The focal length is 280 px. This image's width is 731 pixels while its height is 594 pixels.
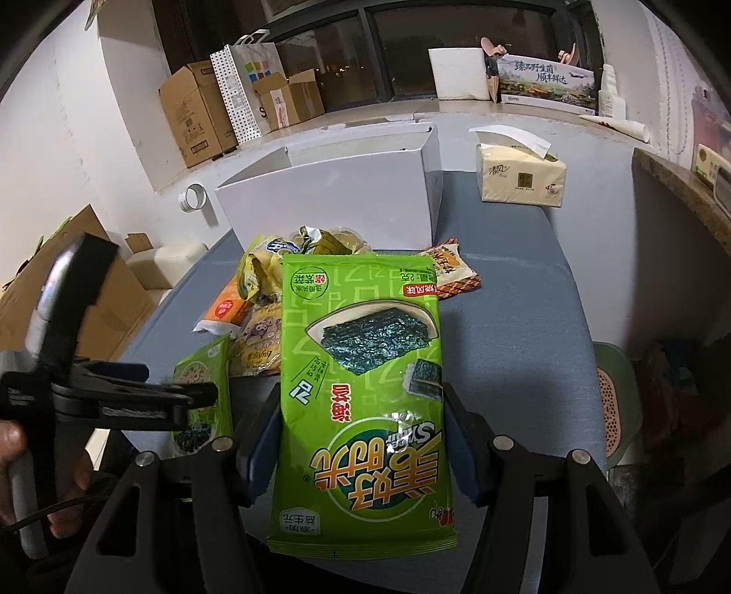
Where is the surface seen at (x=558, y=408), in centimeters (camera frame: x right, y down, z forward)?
(14.3, 6.7, 15.9)

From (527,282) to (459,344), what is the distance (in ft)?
0.361

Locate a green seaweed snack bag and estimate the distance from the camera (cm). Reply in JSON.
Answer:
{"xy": [361, 366], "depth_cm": 10.1}

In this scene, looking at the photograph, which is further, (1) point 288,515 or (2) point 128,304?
(2) point 128,304

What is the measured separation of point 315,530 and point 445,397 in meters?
0.070

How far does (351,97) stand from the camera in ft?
2.839

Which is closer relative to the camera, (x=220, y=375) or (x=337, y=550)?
(x=337, y=550)

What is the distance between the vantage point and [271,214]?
1.115 feet

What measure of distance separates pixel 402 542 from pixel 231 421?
0.526ft

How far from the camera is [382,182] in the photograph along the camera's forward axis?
26.7 centimetres

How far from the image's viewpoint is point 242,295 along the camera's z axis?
280 millimetres

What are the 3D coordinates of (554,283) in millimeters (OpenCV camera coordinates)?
(200, -33, 239)

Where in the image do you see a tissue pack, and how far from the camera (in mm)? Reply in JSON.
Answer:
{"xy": [521, 174], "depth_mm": 321}

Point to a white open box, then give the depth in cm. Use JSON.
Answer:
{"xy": [338, 192], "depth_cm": 29.0}

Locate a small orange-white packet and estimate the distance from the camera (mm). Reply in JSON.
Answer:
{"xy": [452, 270], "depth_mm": 255}

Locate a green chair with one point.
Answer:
(617, 402)

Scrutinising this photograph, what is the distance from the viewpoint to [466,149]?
446 millimetres

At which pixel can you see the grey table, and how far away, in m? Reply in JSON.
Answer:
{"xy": [516, 329], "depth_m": 0.216}

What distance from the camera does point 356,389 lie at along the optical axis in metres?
0.099

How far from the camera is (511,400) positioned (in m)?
0.175

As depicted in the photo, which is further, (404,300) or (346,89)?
(346,89)

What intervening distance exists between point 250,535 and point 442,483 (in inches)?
5.58

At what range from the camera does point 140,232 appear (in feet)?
3.156
